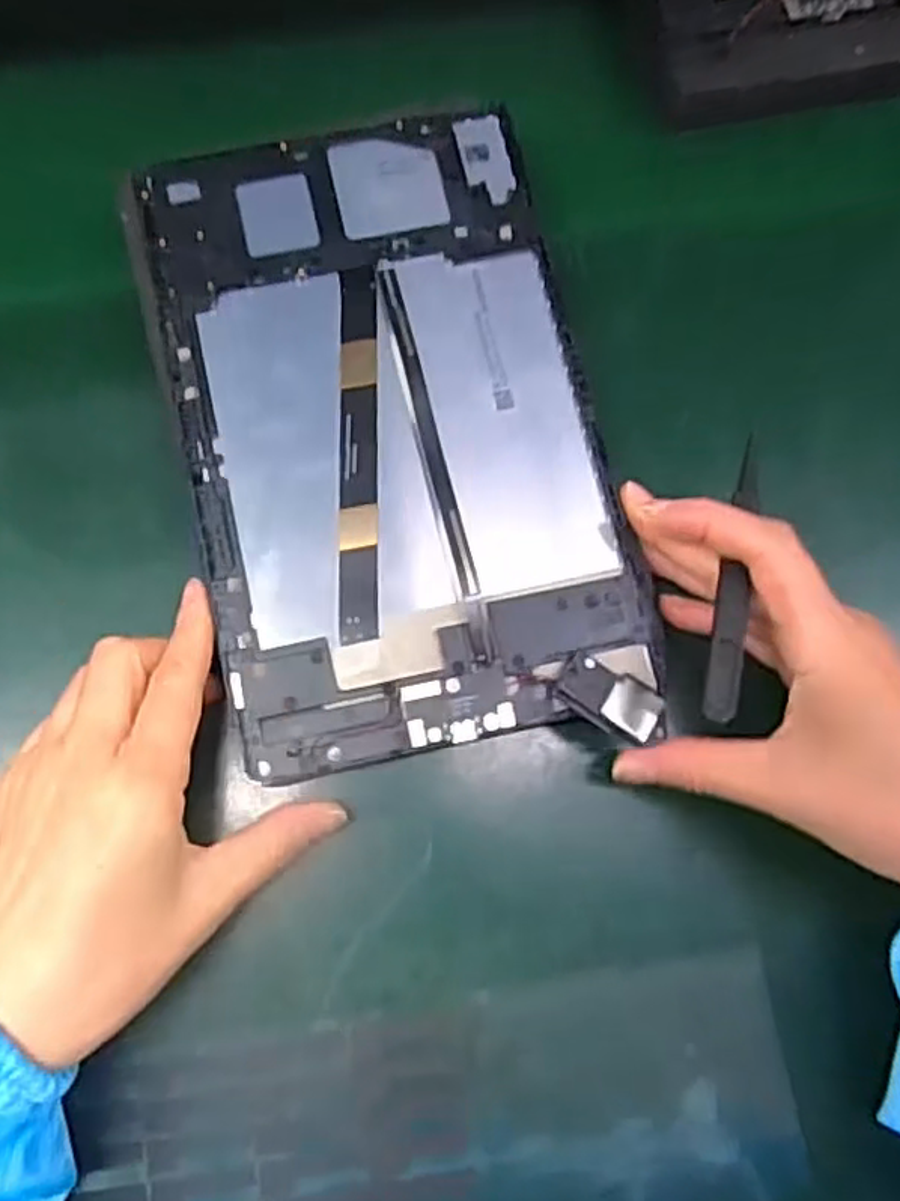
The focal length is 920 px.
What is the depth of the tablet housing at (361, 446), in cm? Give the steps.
Edge pixels: (322, 133), (455, 747)
Physical span: about 23.1 cm
Apparent span = sqrt((455 - 322)^2 + (747 - 133)^2) = 628 px
Distance = focal length * physical span / apparent span = 920 * 23.1 / 628 = 33.8 cm
